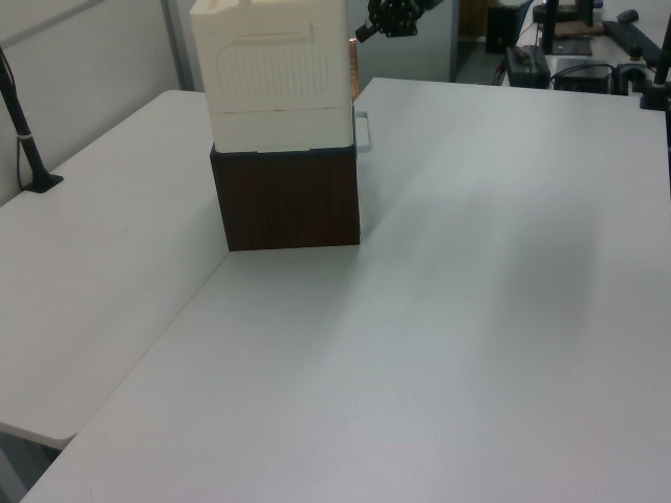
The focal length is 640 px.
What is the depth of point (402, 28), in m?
1.171
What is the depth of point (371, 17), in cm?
113.4
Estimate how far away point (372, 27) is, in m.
1.154
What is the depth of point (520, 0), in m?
1.022
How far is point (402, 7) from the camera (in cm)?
112.1
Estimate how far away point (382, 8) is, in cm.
114.3
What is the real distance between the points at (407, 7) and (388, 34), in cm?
5.8
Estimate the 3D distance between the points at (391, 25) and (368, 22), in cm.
4.2
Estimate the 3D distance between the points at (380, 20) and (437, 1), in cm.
10.6
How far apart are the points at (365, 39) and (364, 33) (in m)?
0.013
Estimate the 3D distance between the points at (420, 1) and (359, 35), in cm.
12.9
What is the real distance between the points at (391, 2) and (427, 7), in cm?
6.3
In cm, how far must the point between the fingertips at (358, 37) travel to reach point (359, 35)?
1.3
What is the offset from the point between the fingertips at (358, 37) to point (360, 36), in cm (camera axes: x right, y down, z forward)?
0.3, 0.2, -1.2
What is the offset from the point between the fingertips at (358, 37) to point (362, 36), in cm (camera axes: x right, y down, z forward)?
0.7, 0.3, -1.4
